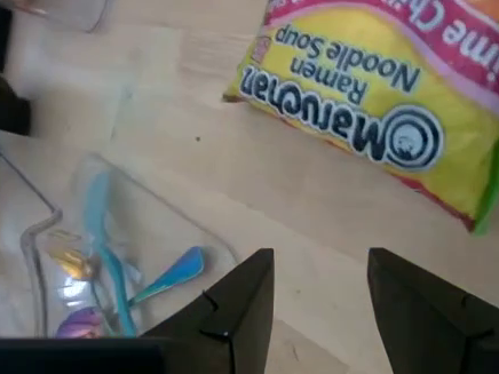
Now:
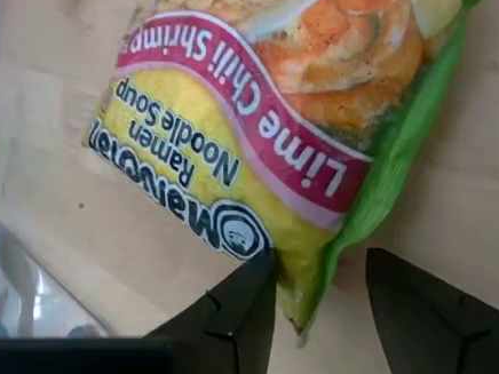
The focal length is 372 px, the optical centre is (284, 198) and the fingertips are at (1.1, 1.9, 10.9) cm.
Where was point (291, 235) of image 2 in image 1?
[470, 129]
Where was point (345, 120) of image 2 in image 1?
out of view
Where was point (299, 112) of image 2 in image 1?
[488, 16]
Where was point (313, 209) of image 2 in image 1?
[495, 102]
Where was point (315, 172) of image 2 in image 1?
out of view
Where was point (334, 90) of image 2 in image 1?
out of view
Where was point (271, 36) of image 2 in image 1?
out of view
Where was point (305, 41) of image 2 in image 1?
out of view
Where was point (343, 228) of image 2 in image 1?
out of view
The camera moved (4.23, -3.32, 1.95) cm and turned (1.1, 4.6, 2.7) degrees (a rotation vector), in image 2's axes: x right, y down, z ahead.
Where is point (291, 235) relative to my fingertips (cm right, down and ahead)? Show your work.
Same point in image 1: (470, 129)
Lens distortion: small
Corrected for the turn = (470, 129) rotated by (-1.1, -4.6, -2.7) degrees = (430, 131)
Disparity in x = 430 − 291 = 139 px
Pixels from centre = 430 − 284 = 146 px
Depth = (focal length × move right − pixels from centre × move ahead) ÷ disparity = (372 × 4.23 − 146 × 1.95) ÷ 139 = (1573.56 − 284.7) ÷ 139 = 1288.86 ÷ 139 = 9.3 cm
Right of the camera = (x − centre x) × depth ÷ focal length = (291 − 284) × 9.3 ÷ 372 = 0.2 cm
Down from the camera = (y − centre y) × depth ÷ focal length = (235 − 198) × 9.3 ÷ 372 = 0.9 cm
From the fingertips = (right, down, depth) − fingertips = (0.2, 0.9, 9.3) − (1.1, 1.9, 10.9) = (-0.9, -1.0, -1.6) cm
If I closed now, would that point be between the fingertips? maybe
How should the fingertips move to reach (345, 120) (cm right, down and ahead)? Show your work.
Same point in image 1: out of view, so can't triangulate
Depth by eye ≈ 9.0 cm
Right of the camera = (x − centre x) × depth ÷ focal length = (345 − 284) × 9.0 ÷ 372 = 1.5 cm
Down from the camera = (y − centre y) × depth ÷ focal length = (120 − 198) × 9.0 ÷ 372 = -1.9 cm
From the fingertips = (right, down, depth) − fingertips = (1.5, -1.9, 9.0) − (1.1, 1.9, 10.9) = (0.4, -3.8, -1.9) cm
If I closed now, would that point be between the fingertips? no
